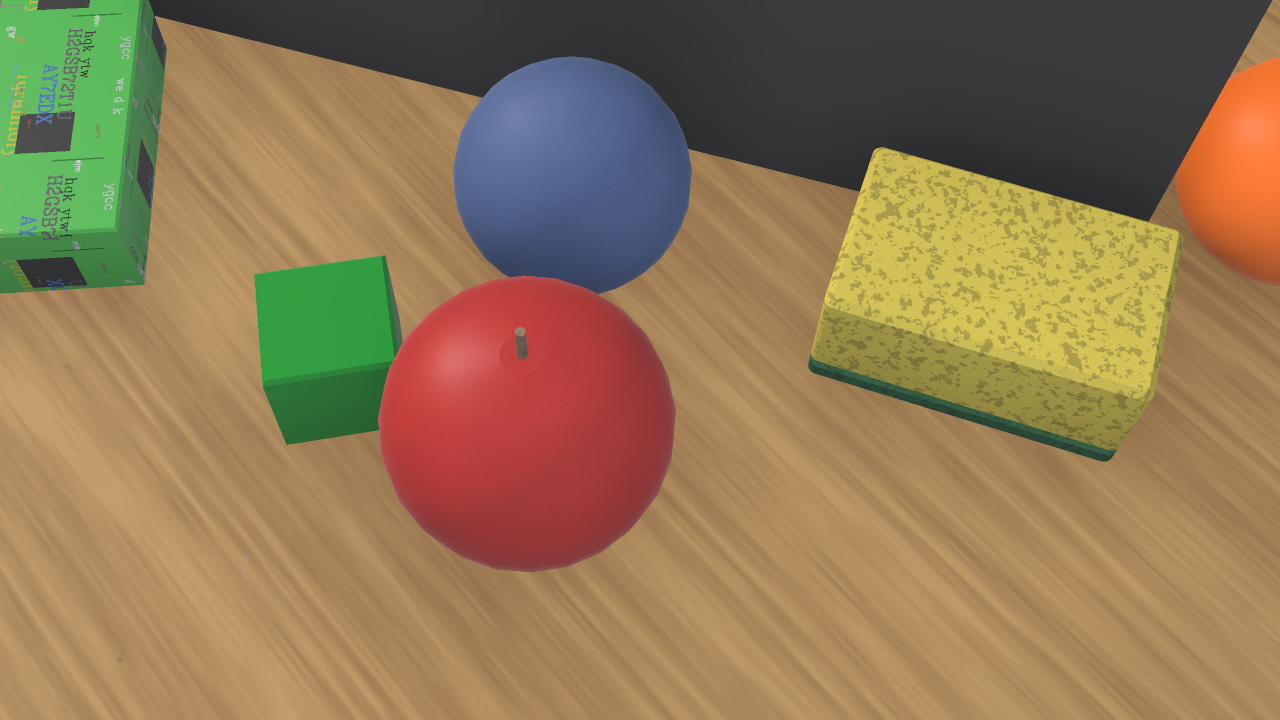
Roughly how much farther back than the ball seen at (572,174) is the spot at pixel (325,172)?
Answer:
7.3 cm.
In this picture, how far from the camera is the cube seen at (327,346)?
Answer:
37.7 cm.
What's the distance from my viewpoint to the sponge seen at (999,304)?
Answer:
I'd estimate 38.6 cm.
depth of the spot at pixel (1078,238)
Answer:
It's roughly 39.7 cm from the lens.
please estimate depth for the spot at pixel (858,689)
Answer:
Looks like 37.1 cm.
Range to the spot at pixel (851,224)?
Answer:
I'd say 39.9 cm.
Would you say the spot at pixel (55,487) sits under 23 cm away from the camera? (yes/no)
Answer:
no
